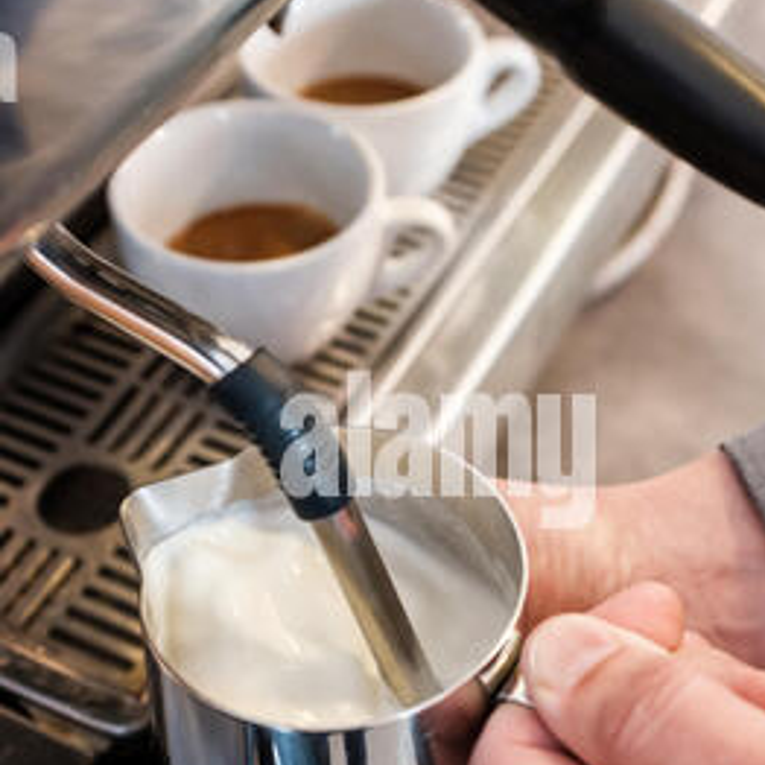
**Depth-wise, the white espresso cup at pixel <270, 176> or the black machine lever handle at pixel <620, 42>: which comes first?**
black machine lever handle

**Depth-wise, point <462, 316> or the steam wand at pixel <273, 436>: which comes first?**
steam wand at pixel <273, 436>

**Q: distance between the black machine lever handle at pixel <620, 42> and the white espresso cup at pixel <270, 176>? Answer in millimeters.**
218

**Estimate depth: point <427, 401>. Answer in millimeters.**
676

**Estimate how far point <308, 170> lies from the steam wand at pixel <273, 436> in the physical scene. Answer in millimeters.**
265

